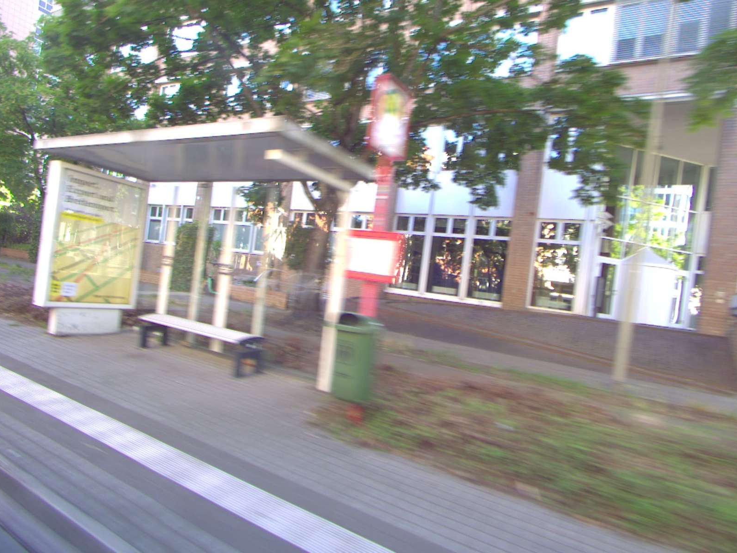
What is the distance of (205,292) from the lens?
53.4 feet

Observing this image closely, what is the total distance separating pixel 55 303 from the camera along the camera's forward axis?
19.5 feet

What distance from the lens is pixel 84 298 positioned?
6.29 metres

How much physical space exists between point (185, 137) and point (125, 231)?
3.12 meters

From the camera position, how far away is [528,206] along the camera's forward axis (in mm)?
15641

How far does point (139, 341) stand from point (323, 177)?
3974 millimetres

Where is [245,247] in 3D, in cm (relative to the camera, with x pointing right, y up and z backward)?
(-629, 143, -2300)

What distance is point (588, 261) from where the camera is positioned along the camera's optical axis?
1512 centimetres

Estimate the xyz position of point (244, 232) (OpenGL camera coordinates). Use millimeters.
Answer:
(-6329, 2173, -23012)

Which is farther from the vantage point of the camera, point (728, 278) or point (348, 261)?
point (728, 278)

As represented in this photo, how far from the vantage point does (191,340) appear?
21.1 feet

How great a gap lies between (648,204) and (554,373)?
135 inches

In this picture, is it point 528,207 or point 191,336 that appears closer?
point 191,336

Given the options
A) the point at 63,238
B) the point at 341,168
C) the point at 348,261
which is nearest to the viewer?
the point at 348,261

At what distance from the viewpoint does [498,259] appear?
101 feet

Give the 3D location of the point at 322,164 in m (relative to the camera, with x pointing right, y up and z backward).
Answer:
(-0.47, 1.10, -4.64)

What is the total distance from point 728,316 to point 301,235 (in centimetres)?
1221

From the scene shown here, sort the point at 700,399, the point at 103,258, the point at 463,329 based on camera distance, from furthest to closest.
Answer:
the point at 463,329 → the point at 700,399 → the point at 103,258

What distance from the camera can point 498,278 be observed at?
18.0m

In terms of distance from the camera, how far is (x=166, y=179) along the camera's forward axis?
263 inches

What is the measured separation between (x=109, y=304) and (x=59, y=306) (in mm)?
690

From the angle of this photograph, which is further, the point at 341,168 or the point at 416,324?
the point at 416,324

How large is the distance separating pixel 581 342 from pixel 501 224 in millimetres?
5755
